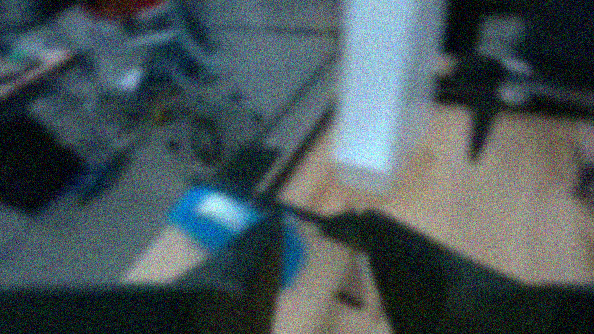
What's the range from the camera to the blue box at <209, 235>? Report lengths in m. 0.259 m.
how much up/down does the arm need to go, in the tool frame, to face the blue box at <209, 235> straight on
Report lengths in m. 0.086 m down.
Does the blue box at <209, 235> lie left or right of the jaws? Left.
